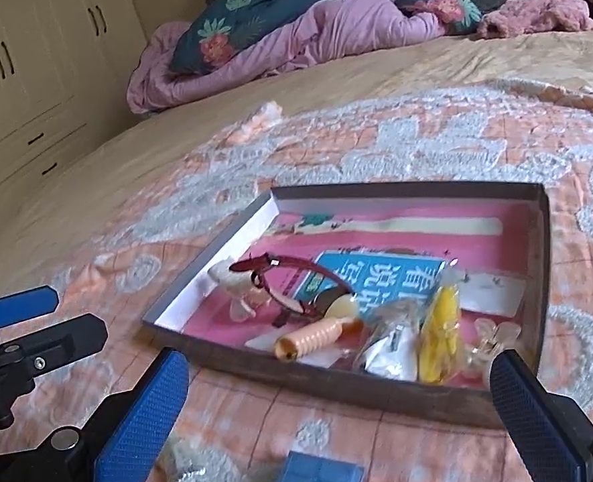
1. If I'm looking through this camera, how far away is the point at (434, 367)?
About 0.22 metres from the camera.
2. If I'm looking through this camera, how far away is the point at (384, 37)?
About 1.34 metres from the camera.
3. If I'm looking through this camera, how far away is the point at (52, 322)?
About 0.46 metres from the camera.
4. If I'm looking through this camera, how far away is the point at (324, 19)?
About 1.38 metres from the camera.
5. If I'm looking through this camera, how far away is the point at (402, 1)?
About 1.35 metres from the camera.
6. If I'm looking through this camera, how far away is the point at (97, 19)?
About 2.28 metres from the camera.
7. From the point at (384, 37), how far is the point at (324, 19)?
The distance is about 0.24 metres.
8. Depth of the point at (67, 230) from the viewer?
It's about 0.75 metres away.
